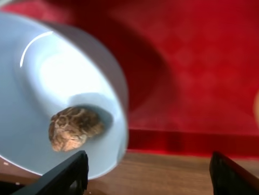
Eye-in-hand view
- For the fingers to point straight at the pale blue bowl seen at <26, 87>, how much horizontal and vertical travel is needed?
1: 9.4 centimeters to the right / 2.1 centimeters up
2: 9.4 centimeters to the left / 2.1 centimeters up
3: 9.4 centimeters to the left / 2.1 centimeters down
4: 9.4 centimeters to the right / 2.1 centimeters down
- 2
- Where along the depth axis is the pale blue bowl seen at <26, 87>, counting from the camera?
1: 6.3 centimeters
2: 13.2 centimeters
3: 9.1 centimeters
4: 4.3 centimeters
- 2
